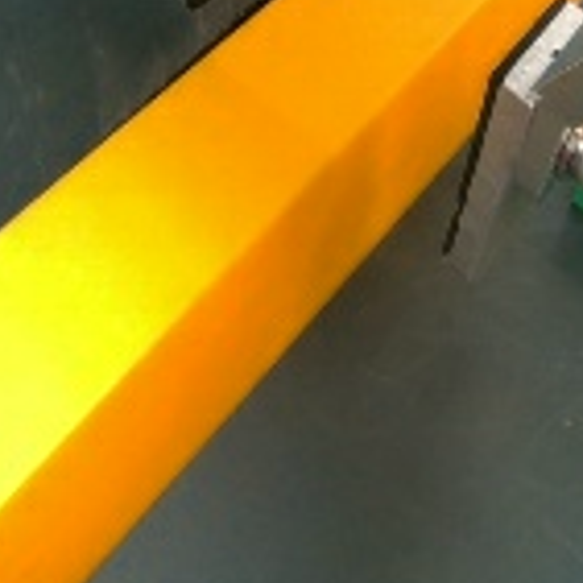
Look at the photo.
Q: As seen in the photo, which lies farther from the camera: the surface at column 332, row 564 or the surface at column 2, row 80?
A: The surface at column 2, row 80
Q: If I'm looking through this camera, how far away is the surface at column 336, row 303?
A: 15.7 cm
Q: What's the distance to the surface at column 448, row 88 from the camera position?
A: 15.3 cm
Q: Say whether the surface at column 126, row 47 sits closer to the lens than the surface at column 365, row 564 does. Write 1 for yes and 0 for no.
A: 0
